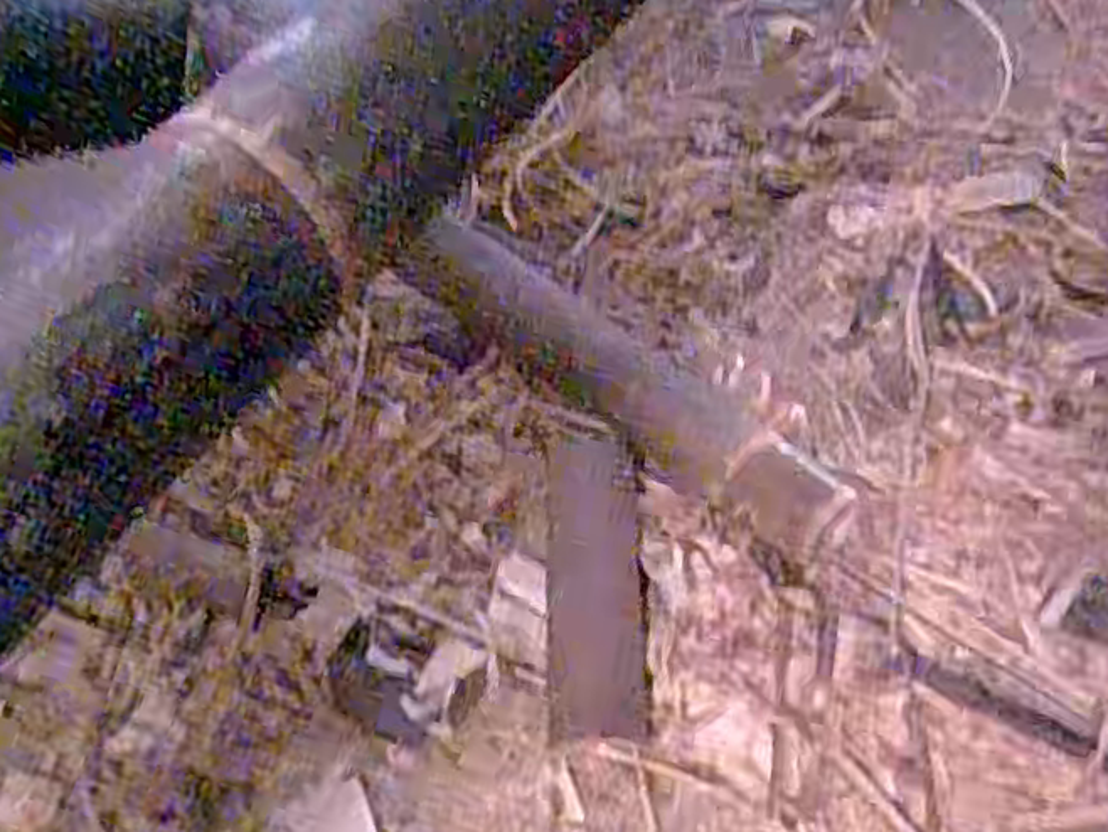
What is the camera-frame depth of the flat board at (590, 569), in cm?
67.0
